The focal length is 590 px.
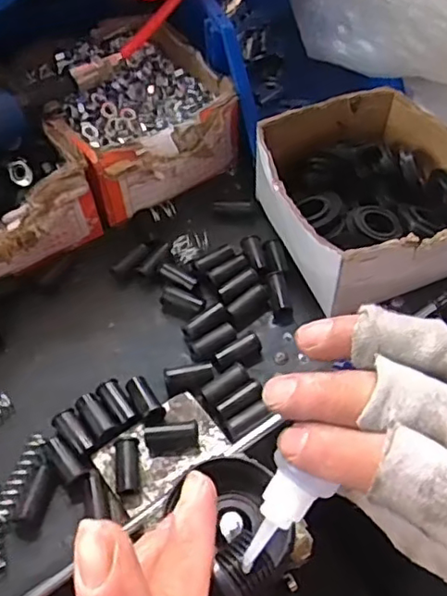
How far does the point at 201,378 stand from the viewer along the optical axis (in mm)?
399

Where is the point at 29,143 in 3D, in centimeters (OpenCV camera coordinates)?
(-15.9, -12.7, 49.3)

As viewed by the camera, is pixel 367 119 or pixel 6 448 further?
pixel 367 119

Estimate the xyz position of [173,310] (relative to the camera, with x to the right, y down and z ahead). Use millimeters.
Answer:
(-36, 9, 436)

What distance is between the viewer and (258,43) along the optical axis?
58.3 centimetres

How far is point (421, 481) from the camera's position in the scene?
16.9cm

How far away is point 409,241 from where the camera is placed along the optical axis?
373 millimetres

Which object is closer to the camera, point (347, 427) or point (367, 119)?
point (347, 427)

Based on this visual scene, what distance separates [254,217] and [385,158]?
115 millimetres

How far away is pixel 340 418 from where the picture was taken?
0.625 feet

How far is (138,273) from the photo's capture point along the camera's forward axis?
449mm

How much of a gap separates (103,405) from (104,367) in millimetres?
32

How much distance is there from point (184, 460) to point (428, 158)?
29.9cm

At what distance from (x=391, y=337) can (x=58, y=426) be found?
10.20 inches

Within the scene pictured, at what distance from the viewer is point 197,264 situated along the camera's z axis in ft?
1.466

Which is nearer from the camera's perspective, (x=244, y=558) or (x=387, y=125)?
(x=244, y=558)

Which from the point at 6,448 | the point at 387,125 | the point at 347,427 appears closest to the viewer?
the point at 347,427

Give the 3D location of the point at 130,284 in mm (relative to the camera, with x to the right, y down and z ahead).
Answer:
(-71, -10, 456)

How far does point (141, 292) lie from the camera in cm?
45.8

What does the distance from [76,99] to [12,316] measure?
18.9 centimetres

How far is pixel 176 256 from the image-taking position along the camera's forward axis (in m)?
0.452

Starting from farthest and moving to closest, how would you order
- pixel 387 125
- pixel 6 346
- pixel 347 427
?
pixel 387 125
pixel 6 346
pixel 347 427

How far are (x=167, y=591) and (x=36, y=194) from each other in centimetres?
30.3
